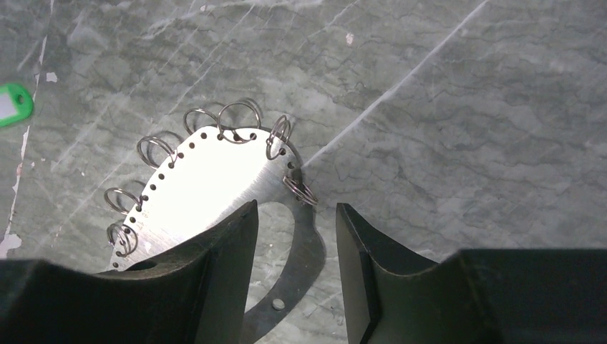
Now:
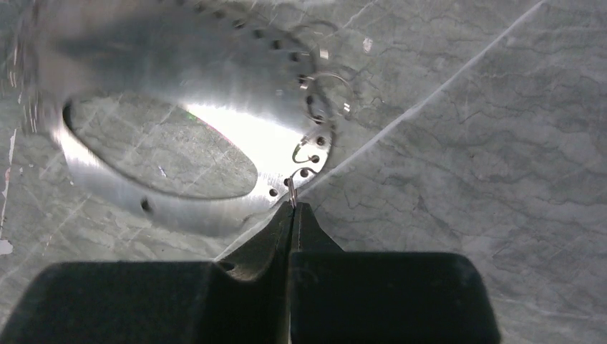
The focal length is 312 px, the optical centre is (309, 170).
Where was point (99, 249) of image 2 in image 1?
[107, 235]
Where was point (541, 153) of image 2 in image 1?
[495, 123]
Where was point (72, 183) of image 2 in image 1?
[83, 174]
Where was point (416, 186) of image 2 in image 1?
[395, 158]
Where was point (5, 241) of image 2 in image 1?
[14, 236]
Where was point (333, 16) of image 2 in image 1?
[320, 15]
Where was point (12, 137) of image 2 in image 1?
[25, 134]
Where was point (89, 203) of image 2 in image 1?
[100, 191]
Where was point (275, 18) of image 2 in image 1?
[271, 18]
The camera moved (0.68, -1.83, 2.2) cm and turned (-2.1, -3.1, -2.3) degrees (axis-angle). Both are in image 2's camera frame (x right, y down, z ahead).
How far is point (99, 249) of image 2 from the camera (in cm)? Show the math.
In image 1: (107, 235)
Lens distortion: small
Corrected for the turn = (107, 235) rotated by (2.1, 3.1, 2.3) degrees = (129, 214)
Shift in y = 214 - 249 = -35 px
Pixels from centre = 214 - 170 = 44 px
Depth = (focal length · move down - pixels from centre · move ahead) / shift = (312 · (-1.83) - 44 · 2.2) / (-35) = (-570.96 - 96.8) / (-35) = -667.76 / (-35) = 19.1 cm
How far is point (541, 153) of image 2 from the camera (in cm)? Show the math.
In image 1: (495, 123)
Lens distortion: small
Corrected for the turn = (495, 123) rotated by (2.1, 3.1, 2.3) degrees = (522, 118)
Shift in y = 118 - 153 = -35 px
Pixels from centre = 118 - 170 = -52 px
Depth = (focal length · move down - pixels from centre · move ahead) / shift = (312 · (-1.83) - (-52) · 2.2) / (-35) = (-570.96 - (-114.4)) / (-35) = -456.56 / (-35) = 13.0 cm
